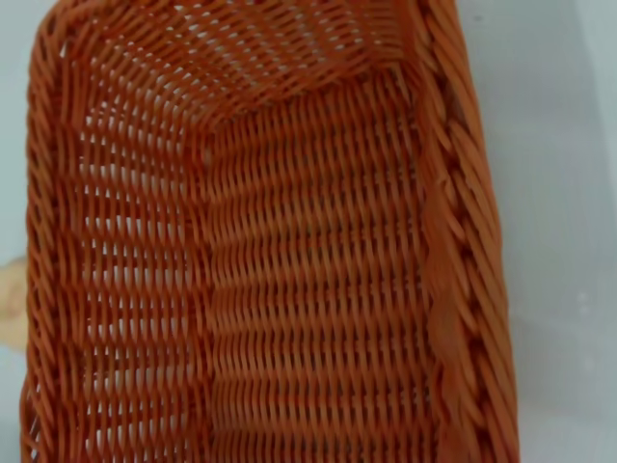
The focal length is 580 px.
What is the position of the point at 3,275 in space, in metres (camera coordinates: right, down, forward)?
(-0.205, 0.028, 0.388)

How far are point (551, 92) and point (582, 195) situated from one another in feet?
0.150

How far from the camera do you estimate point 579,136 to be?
238 millimetres

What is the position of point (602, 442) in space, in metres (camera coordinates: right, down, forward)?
(0.110, 0.080, 0.225)

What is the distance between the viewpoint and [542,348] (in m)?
0.237

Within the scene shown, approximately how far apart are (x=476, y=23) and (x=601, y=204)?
9.8 centimetres

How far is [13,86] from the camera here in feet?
1.442

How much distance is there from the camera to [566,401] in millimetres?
231

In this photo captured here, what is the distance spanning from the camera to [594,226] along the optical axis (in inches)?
9.15

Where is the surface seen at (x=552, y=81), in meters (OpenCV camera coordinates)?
(0.099, -0.063, 0.246)

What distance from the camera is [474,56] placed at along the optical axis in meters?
0.262

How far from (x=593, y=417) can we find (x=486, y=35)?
166mm

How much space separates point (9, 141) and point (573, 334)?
0.398 meters

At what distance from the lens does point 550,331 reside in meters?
0.236

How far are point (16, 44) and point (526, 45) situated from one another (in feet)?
1.223

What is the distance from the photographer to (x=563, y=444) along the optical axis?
0.231m

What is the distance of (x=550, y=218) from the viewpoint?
24.0 centimetres

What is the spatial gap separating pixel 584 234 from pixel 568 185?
21 mm
